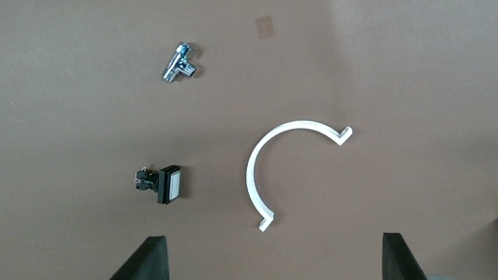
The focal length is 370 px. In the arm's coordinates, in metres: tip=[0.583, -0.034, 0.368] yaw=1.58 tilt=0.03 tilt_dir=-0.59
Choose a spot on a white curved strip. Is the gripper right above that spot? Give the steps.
White curved strip: at (339, 138)
Spot straight below the gripper: (298, 117)
Error right in the picture: about 0.060 m
Error up in the picture: about -0.030 m
Picture right, in the arm's axes = (cos(yaw), sin(yaw)) = (cos(1.58), sin(1.58)) = (-0.009, 1.000)
Picture up, in the arm's axes = (-sin(yaw), cos(yaw)) = (-1.000, -0.009)
Move = error right * picture right + error up * picture up = 0.060 * (-0.009, 1.000) + (-0.030) * (-1.000, -0.009) = (0.029, 0.060) m
New position = tip + move = (0.583, -0.034) + (0.029, 0.060) = (0.612, 0.026) m
Distance to move = sqrt(0.029^2 + 0.060^2) = 0.067 m
Lined up (within 0.02 m)? 0.067 >= 0.02, so no
